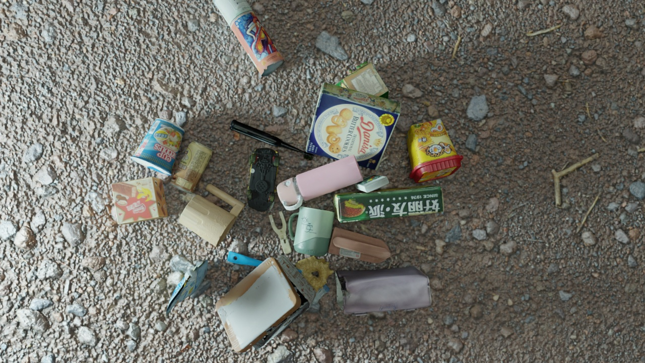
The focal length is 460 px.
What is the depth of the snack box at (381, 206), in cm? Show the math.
Edge pixels: (335, 209), (443, 199)
Actual size ≈ 25.4 cm
Apparent size = √((443 − 335)² + (209 − 199)²) = 108 px
Depth = focal length × actual size ÷ apparent size = 460 × 25.4 ÷ 108 = 108.2 cm
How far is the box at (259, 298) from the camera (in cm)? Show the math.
Edge pixels: (228, 339), (301, 274)
Actual size ≈ 21.4 cm
Apparent size = √((301 − 228)² + (339 − 274)²) = 98 px
Depth = focal length × actual size ÷ apparent size = 460 × 21.4 ÷ 98 = 100.4 cm
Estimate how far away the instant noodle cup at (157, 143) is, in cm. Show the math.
Edge pixels: (171, 122), (149, 168)
Actual size ≈ 11.9 cm
Apparent size = √((171 − 149)² + (168 − 122)²) = 51 px
Depth = focal length × actual size ÷ apparent size = 460 × 11.9 ÷ 51 = 107.3 cm
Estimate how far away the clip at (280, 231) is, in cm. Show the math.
Edge pixels: (272, 214), (285, 254)
Actual size ≈ 10.0 cm
Apparent size = √((285 − 272)² + (254 − 214)²) = 42 px
Depth = focal length × actual size ÷ apparent size = 460 × 10.0 ÷ 42 = 109.5 cm
